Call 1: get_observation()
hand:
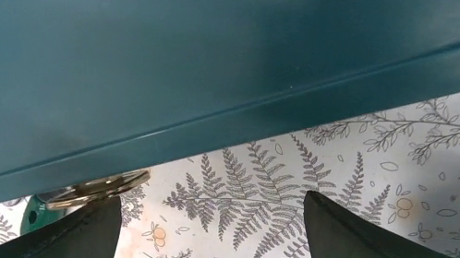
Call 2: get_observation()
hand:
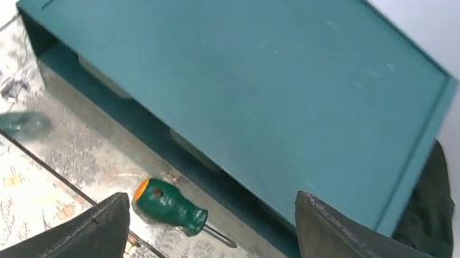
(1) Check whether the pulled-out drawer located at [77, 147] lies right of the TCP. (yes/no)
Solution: No
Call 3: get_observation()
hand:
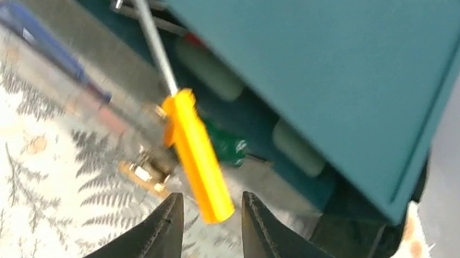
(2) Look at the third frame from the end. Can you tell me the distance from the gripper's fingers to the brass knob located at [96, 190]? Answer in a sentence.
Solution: The brass knob located at [96, 190] is 4.6cm away.
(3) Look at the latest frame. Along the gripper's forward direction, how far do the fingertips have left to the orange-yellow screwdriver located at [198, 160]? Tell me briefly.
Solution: Around 3.0cm to go.
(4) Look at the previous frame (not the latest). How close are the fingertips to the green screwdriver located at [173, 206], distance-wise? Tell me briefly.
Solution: Roughly 14.9cm.
